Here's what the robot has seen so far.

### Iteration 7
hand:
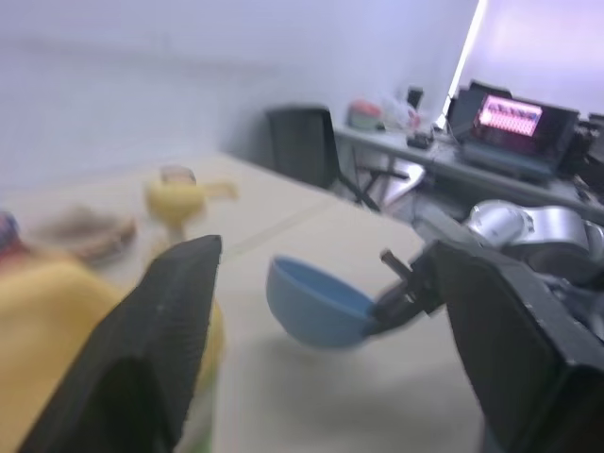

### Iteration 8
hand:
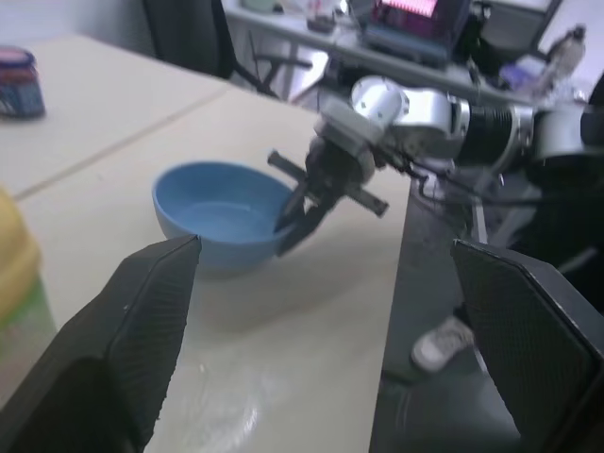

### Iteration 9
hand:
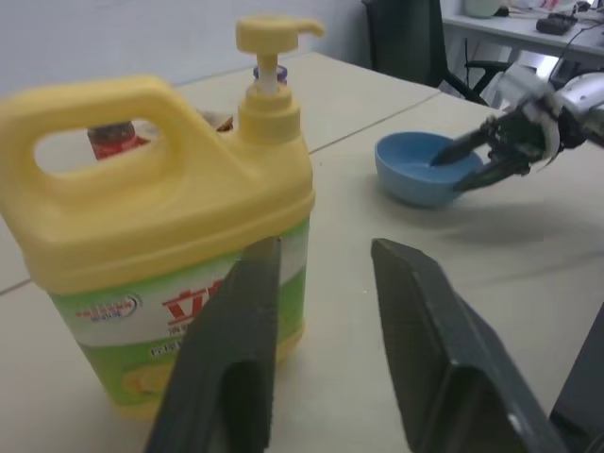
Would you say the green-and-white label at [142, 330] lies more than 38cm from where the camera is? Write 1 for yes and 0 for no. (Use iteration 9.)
0
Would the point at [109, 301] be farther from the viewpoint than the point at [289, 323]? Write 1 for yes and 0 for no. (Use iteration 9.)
0
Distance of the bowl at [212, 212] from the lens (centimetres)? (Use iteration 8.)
37.5cm from the camera.
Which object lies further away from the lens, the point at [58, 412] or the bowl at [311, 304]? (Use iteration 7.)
The bowl at [311, 304] is the farther one.
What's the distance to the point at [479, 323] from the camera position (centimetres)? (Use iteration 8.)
That's 8.7cm.
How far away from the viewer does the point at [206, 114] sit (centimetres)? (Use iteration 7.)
Looks like 90.3cm.
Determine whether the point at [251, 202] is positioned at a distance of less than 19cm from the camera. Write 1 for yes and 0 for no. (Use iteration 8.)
0
